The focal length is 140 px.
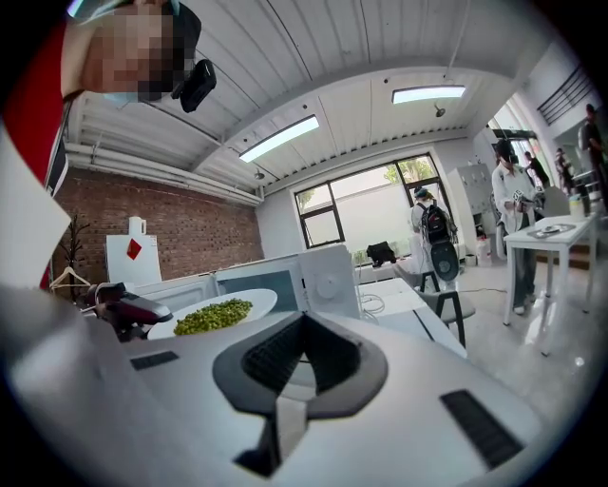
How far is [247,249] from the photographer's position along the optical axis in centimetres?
315.9

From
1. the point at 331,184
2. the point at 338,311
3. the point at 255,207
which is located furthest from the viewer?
the point at 255,207

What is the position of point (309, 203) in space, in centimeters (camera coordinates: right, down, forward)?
(15.1, -90.2, 346.9)

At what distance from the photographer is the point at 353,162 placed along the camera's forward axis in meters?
2.762

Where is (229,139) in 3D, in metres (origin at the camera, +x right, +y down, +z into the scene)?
(-0.959, -1.308, 1.528)

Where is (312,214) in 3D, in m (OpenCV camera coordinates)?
(0.218, -0.614, 3.453)

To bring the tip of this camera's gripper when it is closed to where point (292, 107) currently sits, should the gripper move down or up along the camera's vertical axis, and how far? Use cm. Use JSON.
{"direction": "up", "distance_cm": 155.0}

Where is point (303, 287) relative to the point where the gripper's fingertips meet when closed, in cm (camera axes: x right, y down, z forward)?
(0.8, 5.1, 19.5)

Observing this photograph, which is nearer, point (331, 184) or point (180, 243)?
point (180, 243)

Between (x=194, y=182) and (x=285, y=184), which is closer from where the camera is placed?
(x=194, y=182)

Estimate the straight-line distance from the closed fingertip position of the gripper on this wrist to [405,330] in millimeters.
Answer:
362

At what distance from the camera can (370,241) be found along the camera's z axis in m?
2.909

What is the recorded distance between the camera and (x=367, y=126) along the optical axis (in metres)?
1.961

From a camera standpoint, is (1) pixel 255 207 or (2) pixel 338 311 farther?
(1) pixel 255 207

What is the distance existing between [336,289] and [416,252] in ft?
8.542

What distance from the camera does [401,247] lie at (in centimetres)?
265.8

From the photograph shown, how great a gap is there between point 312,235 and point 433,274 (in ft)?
8.947

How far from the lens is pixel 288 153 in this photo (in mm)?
2427

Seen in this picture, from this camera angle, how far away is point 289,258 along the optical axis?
0.313 m

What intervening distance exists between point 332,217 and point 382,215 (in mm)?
1115

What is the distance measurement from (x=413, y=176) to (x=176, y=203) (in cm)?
448.6

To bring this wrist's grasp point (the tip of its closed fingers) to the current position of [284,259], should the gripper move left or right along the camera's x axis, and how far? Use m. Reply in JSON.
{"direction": "left", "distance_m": 0.034}

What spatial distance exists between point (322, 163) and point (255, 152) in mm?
1704

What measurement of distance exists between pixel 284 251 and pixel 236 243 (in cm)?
114.9

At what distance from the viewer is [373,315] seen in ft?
1.335

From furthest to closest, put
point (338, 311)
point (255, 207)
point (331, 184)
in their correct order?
point (255, 207) → point (331, 184) → point (338, 311)

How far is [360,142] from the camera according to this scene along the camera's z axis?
2411 mm
